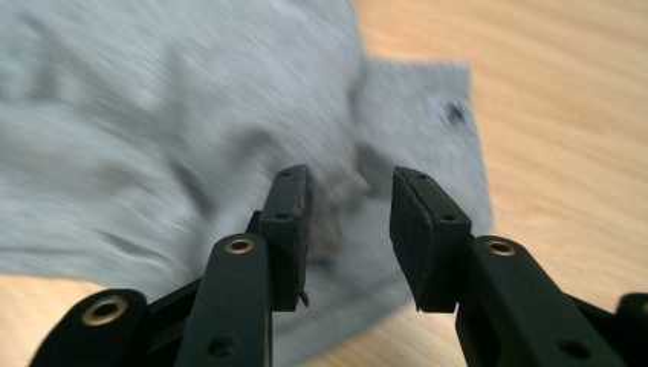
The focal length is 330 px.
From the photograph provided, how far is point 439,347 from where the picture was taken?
125 mm

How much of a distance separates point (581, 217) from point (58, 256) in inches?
8.61

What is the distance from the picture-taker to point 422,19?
225mm

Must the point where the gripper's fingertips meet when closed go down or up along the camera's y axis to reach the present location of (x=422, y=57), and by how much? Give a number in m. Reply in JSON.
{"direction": "up", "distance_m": 0.085}

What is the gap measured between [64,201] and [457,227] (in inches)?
5.61

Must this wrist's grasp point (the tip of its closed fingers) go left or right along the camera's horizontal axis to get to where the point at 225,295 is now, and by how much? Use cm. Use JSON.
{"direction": "left", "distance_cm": 2.5}

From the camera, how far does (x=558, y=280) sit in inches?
5.45

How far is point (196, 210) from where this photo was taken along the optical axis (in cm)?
12.6

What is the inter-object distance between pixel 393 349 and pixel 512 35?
21.0 centimetres

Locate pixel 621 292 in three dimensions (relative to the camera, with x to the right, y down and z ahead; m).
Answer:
(0.123, 0.045, 0.136)

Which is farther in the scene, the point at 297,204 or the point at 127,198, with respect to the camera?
the point at 127,198

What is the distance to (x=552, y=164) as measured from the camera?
168 millimetres

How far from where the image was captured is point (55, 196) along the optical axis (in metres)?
0.130

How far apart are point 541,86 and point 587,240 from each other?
9.6 centimetres

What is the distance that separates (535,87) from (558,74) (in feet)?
0.072

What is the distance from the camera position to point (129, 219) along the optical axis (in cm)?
12.3

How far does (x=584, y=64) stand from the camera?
0.206 meters

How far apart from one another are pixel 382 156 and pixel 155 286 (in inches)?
4.03

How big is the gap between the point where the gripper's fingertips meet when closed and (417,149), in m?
0.061

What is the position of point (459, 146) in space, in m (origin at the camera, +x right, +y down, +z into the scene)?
(0.066, -0.018, 0.161)

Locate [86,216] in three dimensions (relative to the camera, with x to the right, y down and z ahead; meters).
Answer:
(-0.090, 0.013, 0.126)

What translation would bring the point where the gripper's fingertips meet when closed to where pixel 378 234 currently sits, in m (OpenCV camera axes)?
(0.012, 0.013, 0.017)

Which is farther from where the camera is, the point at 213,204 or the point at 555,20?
the point at 555,20

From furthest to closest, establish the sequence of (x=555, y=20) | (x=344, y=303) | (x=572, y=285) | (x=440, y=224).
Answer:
(x=555, y=20)
(x=572, y=285)
(x=344, y=303)
(x=440, y=224)

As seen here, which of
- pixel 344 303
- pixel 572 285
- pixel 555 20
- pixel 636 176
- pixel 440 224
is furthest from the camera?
pixel 555 20

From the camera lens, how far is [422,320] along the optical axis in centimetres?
12.7

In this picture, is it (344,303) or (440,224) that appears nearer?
(440,224)
